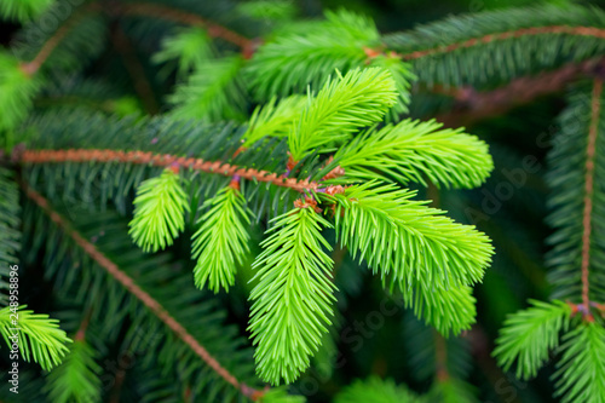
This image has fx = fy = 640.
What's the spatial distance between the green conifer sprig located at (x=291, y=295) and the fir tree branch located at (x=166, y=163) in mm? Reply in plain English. It comes to 81 mm.
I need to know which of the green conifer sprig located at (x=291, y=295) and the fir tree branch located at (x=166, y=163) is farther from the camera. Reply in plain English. The fir tree branch, it's more distant.
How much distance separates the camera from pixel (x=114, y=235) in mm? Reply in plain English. The camera is 286 mm from pixel (x=114, y=235).
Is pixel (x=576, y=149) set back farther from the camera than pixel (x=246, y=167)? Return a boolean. true
